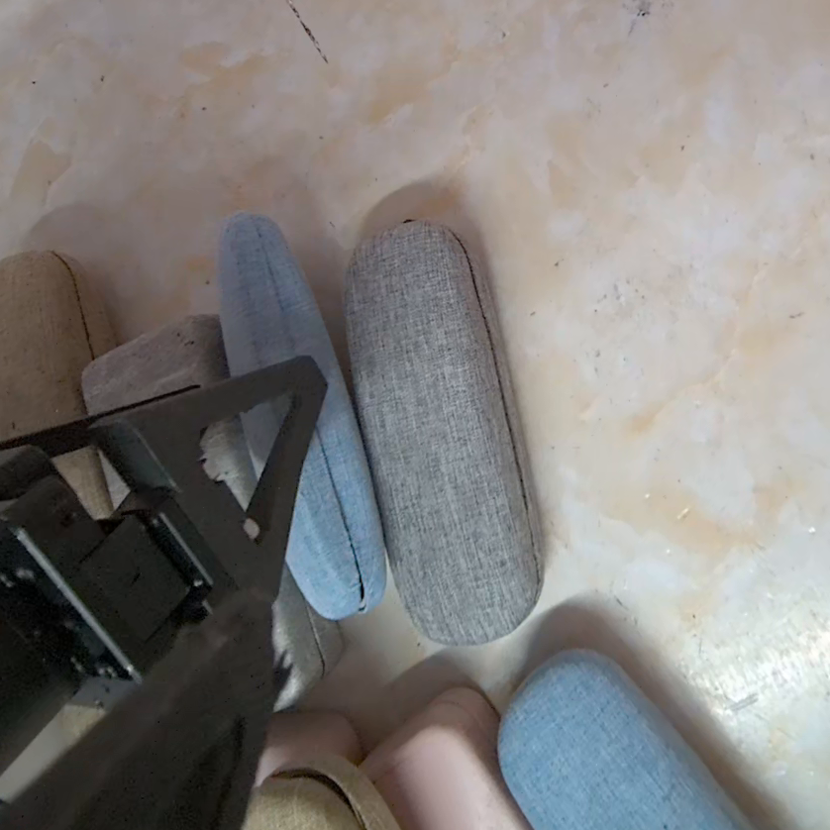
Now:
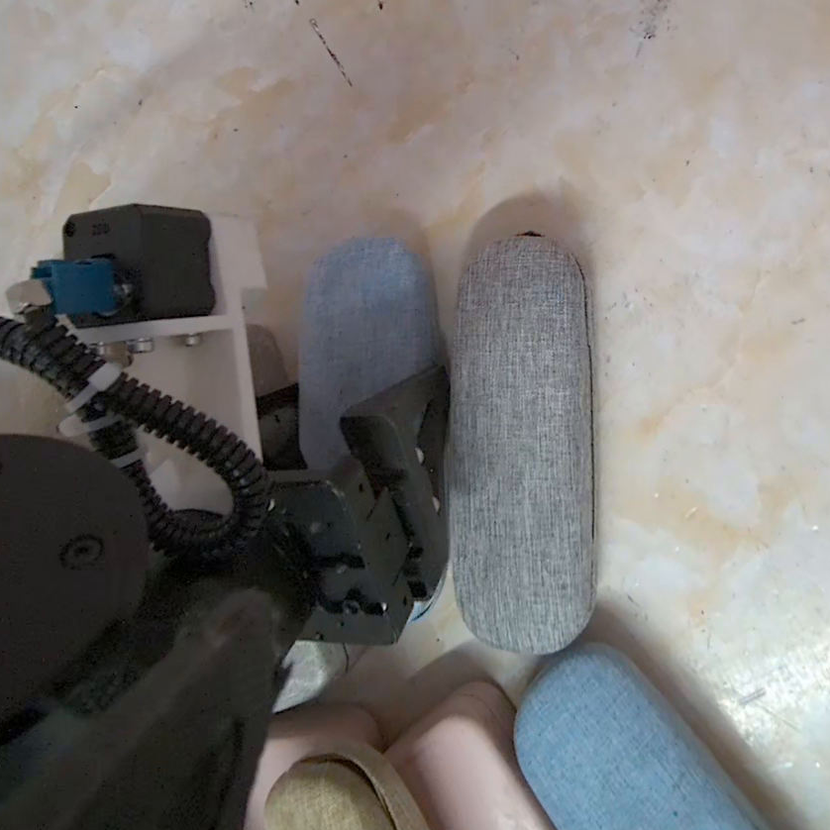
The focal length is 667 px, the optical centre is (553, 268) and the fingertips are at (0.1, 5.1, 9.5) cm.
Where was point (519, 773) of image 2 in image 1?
[503, 785]
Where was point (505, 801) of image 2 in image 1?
[489, 814]
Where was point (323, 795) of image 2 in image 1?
[296, 813]
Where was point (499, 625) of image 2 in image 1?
[449, 620]
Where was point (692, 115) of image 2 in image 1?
[688, 97]
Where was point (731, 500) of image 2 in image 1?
[725, 501]
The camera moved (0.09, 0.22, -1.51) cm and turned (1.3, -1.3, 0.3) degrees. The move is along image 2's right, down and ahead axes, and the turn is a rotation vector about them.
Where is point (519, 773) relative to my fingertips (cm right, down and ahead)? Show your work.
Same point in image 1: (503, 785)
Lens distortion: small
Without the rotation = (503, 785) rotated by (-1.3, 1.3, -0.3) degrees = (520, 809)
Parallax in y = 809 − 773 = 36 px
Pixels from centre = 809 − 268 = 541 px
Depth = (focal length × move down − pixels from centre × move ahead) / parallax = (667 × 0.22 − 541 × (-1.51)) / 36 = (146.74 − (-816.91)) / 36 = 963.65 / 36 = 26.8 cm
Right of the camera ≈ -1.4 cm
Down from the camera ≈ 18.9 cm
Offset = (right, down, depth) − fingertips = (-1.4, 18.9, 26.8) − (0.1, 5.1, 9.5) = (-1.5, 13.8, 17.3) cm
Is that point where the fingertips would close? no
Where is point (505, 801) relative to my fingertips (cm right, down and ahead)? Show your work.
Same point in image 1: (489, 814)
Lens distortion: small
Without the rotation = (489, 814) rotated by (-1.3, 1.3, -0.3) degrees = (506, 839)
Parallax in y = 839 − 801 = 38 px
Pixels from centre = 839 − 268 = 571 px
Depth = (focal length × move down − pixels from centre × move ahead) / parallax = (667 × 0.22 − 571 × (-1.51)) / 38 = (146.74 − (-862.21)) / 38 = 1008.95 / 38 = 26.6 cm
Right of the camera ≈ -1.9 cm
Down from the camera ≈ 19.9 cm
Offset = (right, down, depth) − fingertips = (-1.9, 19.9, 26.6) − (0.1, 5.1, 9.5) = (-2.0, 14.8, 17.1) cm
Is that point where the fingertips would close? no
